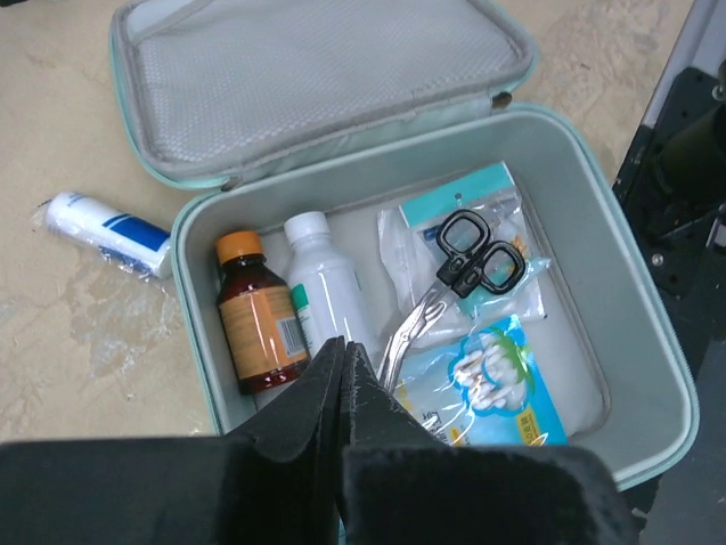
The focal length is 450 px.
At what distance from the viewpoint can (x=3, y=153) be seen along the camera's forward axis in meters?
0.322

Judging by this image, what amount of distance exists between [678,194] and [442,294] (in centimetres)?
21.5

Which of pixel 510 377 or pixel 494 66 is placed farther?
pixel 510 377

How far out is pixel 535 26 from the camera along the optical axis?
387 millimetres

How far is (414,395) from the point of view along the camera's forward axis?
291mm

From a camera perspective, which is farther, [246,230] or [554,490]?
[246,230]

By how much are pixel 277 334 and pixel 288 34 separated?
0.205 m

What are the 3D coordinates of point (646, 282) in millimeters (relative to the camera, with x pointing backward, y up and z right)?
(-251, -6, 164)

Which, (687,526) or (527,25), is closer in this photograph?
(687,526)

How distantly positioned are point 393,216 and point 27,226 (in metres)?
0.258

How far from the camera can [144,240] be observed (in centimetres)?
29.0

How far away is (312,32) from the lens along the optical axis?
306 millimetres

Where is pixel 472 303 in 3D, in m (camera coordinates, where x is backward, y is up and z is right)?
(-0.292, -0.021, 0.072)

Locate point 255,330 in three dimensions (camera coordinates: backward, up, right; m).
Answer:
(-0.262, -0.034, -0.063)

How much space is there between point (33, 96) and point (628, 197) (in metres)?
0.466

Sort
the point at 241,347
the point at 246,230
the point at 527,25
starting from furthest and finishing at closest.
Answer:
the point at 527,25 > the point at 246,230 > the point at 241,347

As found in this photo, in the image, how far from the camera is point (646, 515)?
0.302 meters

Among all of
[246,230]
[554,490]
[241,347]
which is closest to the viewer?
[554,490]

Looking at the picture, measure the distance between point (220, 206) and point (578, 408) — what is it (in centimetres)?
27.3

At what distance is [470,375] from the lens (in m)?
0.294

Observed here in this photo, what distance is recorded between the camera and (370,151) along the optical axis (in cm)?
25.9

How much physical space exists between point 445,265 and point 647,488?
8.49 inches

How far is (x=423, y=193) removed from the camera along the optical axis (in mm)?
334
